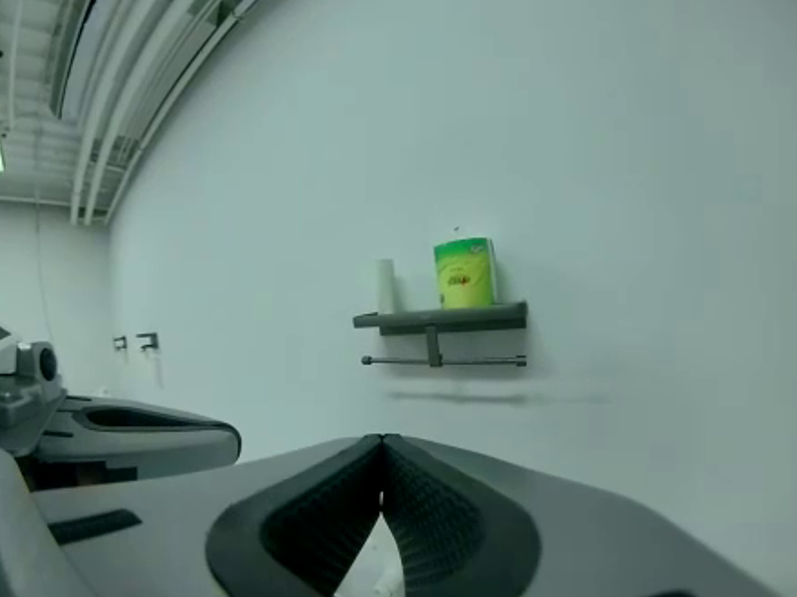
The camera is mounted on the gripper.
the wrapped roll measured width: 9.2 centimetres
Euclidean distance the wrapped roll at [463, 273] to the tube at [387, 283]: 15.3 centimetres
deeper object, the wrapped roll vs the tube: The tube
